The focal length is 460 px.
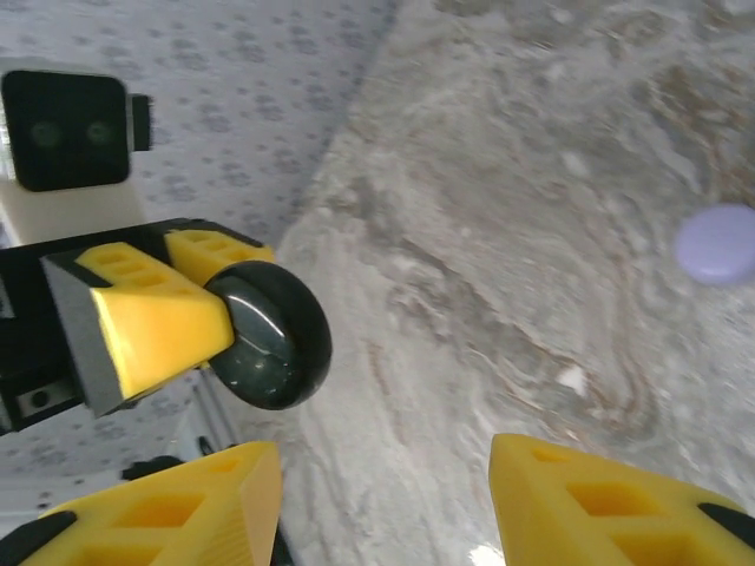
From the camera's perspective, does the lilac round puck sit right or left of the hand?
right
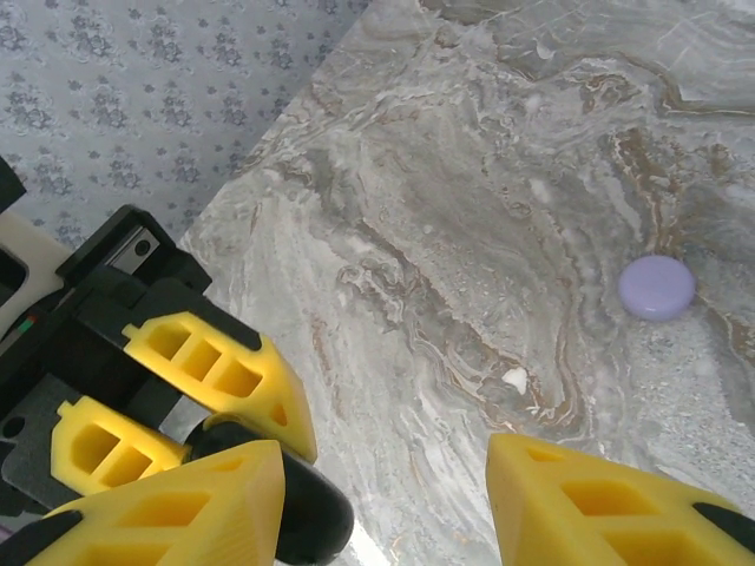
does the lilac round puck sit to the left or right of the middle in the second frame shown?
right
